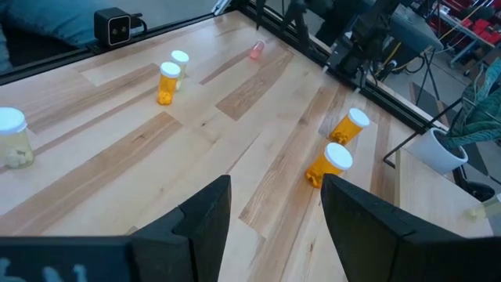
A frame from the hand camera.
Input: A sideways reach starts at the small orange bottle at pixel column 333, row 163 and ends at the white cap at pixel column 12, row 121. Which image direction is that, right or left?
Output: left
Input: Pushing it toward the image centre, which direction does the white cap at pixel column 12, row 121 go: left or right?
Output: right
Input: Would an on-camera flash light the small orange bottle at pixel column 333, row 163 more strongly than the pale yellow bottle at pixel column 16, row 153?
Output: no
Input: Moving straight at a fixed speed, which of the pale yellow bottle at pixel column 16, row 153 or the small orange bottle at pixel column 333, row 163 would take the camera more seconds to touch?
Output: the small orange bottle
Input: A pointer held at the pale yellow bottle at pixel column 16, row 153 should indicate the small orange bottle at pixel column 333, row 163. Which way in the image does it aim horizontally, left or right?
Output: right
